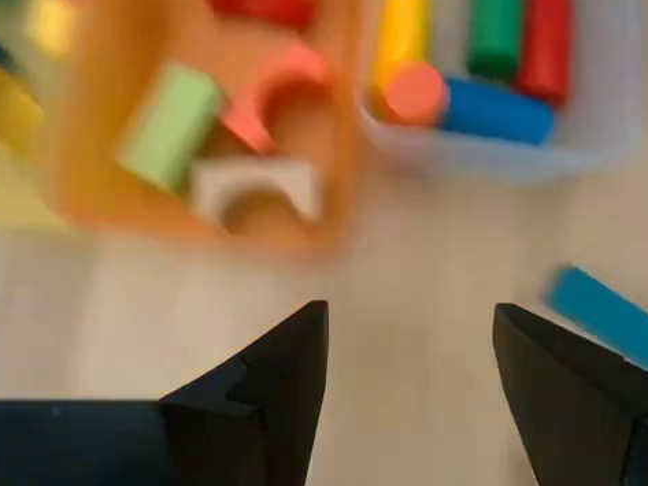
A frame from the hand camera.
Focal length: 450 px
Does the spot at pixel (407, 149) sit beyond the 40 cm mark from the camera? No
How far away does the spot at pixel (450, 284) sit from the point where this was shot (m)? Approx. 0.245 m
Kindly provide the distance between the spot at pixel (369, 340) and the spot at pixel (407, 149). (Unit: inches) Approx. 4.1 in
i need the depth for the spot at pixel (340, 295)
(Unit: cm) Approx. 24.6 cm
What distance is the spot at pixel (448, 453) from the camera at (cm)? Approx. 23.0 cm
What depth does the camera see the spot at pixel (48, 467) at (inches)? Approx. 1.5 in
